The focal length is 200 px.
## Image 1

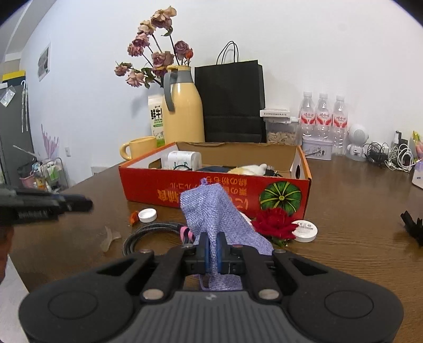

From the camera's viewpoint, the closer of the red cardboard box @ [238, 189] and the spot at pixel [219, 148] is the red cardboard box @ [238, 189].
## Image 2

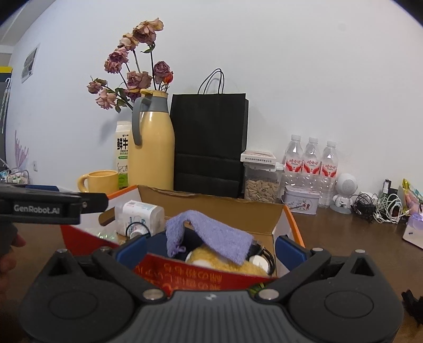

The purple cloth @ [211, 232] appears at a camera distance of 233mm.
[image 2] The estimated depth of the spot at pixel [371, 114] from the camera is 499mm.
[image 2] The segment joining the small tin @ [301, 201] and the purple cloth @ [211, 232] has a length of 387mm.
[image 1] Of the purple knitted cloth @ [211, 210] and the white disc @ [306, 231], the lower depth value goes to the purple knitted cloth.
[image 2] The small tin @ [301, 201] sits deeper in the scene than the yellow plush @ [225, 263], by 323mm.
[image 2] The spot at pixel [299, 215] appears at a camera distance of 514mm.
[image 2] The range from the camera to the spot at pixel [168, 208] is 424mm.
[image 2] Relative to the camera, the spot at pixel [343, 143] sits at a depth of 563mm.
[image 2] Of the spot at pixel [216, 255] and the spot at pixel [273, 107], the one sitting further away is the spot at pixel [273, 107].
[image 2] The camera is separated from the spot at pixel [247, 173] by 566mm.
